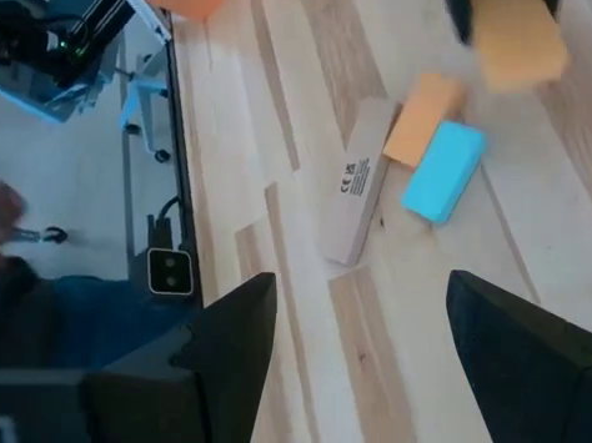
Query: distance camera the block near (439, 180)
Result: From the viewpoint of this photo, the block near (439, 180) is 25.4 cm away.
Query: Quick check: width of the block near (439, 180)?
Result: Side to side, the width of the block near (439, 180) is about 3.1 cm.
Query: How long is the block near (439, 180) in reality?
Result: The longest visible dimension of the block near (439, 180) is 6.1 cm.
